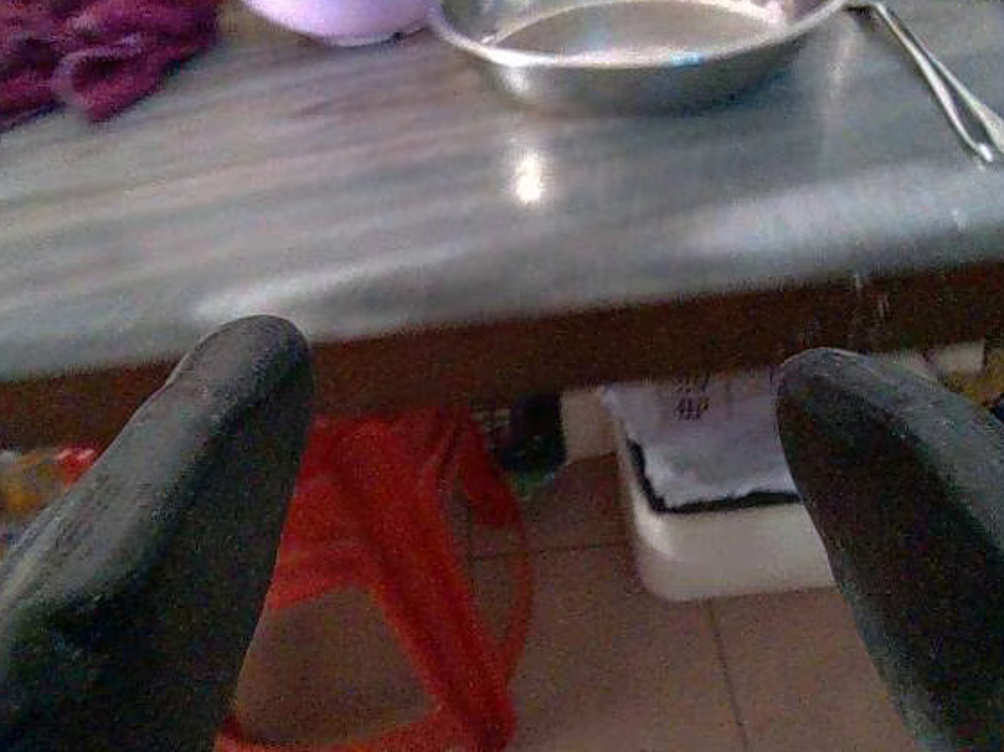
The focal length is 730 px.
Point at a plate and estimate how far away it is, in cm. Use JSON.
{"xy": [650, 11], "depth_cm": 31.3}
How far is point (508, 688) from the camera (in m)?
0.75
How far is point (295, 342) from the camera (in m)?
0.09
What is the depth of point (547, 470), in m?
1.00
